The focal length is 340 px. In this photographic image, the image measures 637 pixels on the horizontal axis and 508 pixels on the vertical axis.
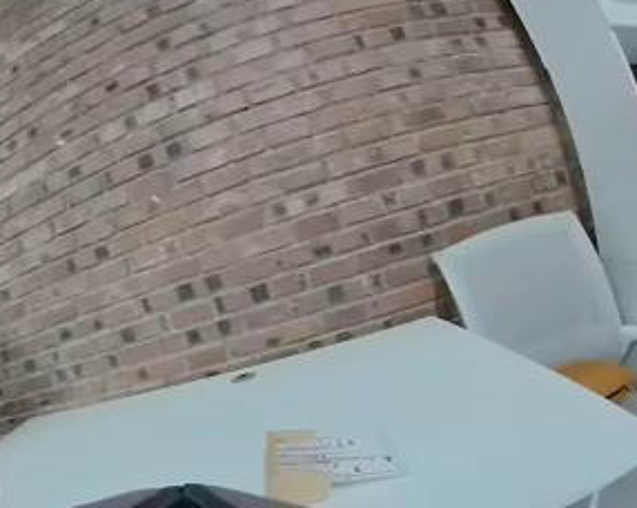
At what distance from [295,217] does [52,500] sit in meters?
0.78

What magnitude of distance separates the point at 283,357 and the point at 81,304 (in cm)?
57.2

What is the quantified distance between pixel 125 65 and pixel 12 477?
3.442ft

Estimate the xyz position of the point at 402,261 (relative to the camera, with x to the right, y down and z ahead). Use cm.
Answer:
(20.6, 1.6, 88.0)

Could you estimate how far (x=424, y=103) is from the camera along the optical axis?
90.2 centimetres

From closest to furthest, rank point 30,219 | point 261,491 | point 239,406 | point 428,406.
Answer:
point 261,491, point 428,406, point 239,406, point 30,219

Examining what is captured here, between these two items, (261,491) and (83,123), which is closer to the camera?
(261,491)

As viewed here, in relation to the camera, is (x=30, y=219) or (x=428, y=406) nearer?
(x=428, y=406)

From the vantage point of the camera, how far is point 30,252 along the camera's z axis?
0.71 m

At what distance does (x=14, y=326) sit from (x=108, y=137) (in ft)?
2.07

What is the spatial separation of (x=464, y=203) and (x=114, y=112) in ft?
3.04

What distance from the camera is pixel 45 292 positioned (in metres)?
0.72

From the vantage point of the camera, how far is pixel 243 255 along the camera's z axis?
0.82m

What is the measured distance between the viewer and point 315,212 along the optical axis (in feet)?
2.78

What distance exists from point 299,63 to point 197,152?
346mm

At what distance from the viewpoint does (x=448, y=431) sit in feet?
1.24

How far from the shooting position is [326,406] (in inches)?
20.08

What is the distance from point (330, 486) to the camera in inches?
11.76

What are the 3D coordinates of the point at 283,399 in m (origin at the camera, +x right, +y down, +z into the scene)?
(-0.050, 0.255, 0.563)

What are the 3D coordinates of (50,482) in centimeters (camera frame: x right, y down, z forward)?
(-43.0, 38.3, 35.3)

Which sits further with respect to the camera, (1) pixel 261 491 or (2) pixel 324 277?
(2) pixel 324 277

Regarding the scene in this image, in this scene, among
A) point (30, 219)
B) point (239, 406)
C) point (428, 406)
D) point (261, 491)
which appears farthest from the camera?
point (30, 219)

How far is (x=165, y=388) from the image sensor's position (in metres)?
0.75
